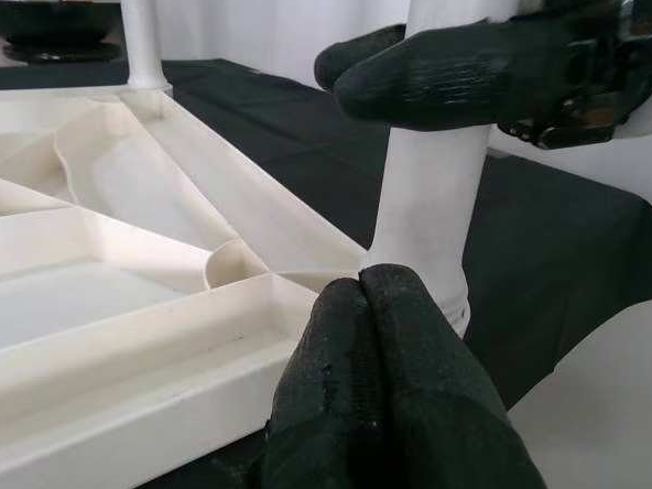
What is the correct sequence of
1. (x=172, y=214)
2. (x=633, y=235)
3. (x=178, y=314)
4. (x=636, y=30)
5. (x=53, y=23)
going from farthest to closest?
(x=53, y=23)
(x=633, y=235)
(x=172, y=214)
(x=178, y=314)
(x=636, y=30)

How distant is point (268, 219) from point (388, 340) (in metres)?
0.211

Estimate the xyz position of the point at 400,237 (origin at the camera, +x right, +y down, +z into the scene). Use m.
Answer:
(0.029, -0.003, 0.174)

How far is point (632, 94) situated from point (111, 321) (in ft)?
0.610

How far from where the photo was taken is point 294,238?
25.8 cm

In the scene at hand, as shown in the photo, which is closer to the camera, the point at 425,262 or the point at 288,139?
the point at 425,262

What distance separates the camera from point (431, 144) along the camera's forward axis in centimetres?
15.2

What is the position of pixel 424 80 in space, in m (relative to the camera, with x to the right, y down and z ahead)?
(0.026, -0.042, 0.118)

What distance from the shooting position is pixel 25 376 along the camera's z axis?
153 millimetres

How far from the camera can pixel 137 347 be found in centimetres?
17.1

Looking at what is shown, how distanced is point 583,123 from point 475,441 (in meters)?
0.123

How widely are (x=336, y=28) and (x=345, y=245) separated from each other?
53.0 centimetres

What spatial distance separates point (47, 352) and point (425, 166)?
0.143 metres

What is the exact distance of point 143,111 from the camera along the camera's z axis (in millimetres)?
476

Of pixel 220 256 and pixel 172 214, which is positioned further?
pixel 172 214

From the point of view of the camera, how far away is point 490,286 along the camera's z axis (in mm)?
272

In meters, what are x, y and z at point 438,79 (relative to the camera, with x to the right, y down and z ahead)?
(0.029, -0.043, 0.118)

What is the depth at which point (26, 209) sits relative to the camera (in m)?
0.251

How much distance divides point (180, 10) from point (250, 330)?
0.889m

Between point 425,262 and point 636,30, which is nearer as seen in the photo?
point 636,30

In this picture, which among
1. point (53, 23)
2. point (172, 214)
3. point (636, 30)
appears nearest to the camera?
point (636, 30)

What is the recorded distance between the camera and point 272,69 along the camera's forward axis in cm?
79.0

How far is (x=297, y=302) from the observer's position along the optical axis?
0.611 ft
